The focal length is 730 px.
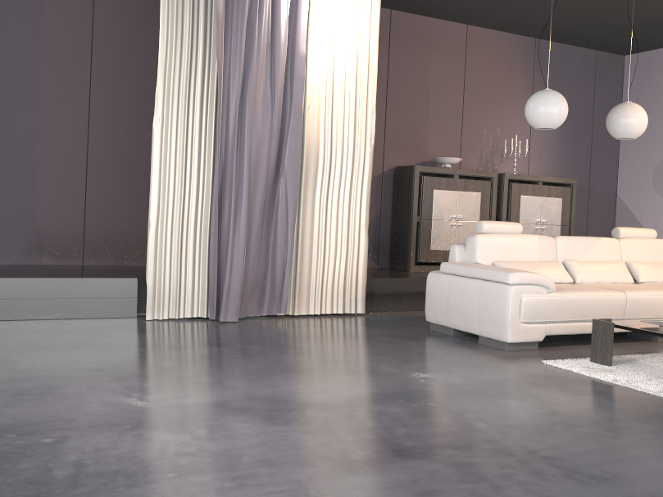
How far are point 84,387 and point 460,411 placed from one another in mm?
1725

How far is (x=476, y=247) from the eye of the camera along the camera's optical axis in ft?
18.1

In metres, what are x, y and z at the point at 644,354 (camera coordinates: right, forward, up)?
(2.14, 5.07, -0.72)

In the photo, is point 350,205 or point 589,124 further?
point 589,124

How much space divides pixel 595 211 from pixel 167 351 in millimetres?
6515

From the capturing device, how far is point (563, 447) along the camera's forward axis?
2.88 meters

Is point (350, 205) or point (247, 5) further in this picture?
point (350, 205)

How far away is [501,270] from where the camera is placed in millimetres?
4934

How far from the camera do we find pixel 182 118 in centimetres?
536

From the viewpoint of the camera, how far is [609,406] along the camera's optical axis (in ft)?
11.7

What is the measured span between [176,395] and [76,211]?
336 cm

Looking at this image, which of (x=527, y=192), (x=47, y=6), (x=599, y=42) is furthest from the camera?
(x=599, y=42)

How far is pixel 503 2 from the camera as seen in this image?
7.12 m

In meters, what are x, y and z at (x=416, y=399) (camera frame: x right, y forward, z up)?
(0.40, 3.49, -0.72)

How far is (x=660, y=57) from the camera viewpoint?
872cm

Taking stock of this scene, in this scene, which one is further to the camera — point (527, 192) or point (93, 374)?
point (527, 192)

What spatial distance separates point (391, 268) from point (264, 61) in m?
2.94

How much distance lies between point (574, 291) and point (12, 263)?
4.40 metres

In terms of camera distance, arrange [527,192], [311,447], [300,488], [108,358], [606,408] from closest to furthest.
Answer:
1. [300,488]
2. [311,447]
3. [606,408]
4. [108,358]
5. [527,192]

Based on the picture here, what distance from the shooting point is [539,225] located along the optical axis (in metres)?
8.12

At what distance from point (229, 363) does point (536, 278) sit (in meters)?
2.16

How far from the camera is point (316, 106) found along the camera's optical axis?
5.88m

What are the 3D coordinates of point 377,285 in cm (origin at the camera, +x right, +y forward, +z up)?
(40, 646, -33)
